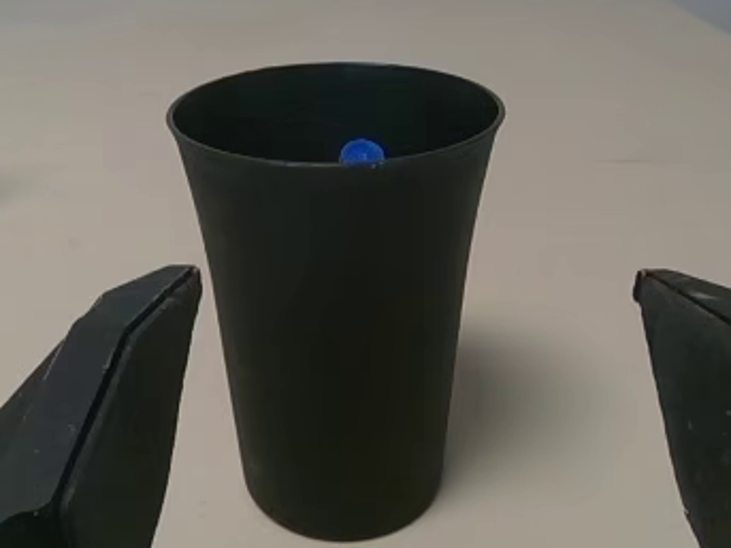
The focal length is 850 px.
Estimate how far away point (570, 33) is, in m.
0.78
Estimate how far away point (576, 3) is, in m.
0.90
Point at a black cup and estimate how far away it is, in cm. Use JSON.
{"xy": [337, 261], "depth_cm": 18.7}
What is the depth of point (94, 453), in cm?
8.4
